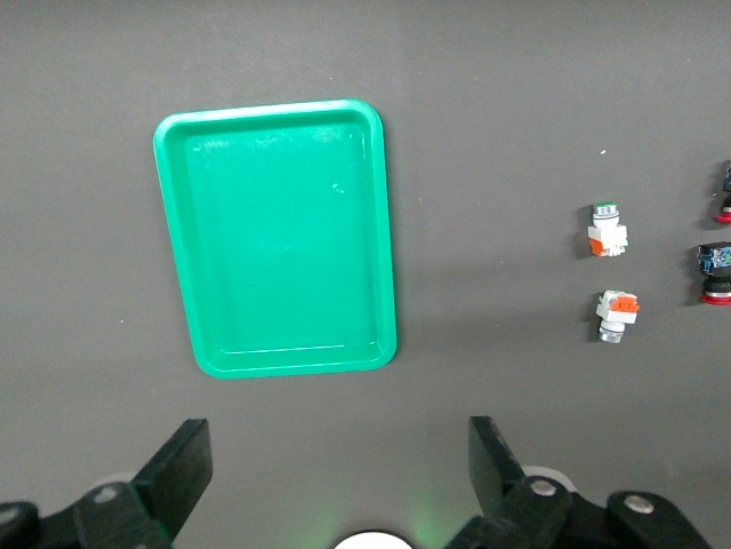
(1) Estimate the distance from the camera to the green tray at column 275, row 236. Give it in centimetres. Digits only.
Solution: 55.9
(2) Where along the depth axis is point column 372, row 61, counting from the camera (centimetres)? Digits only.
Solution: 50.5
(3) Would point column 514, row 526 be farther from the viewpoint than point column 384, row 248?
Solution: no
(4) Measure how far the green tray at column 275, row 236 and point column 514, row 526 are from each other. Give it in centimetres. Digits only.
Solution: 50.5
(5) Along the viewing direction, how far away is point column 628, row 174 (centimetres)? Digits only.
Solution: 53.8
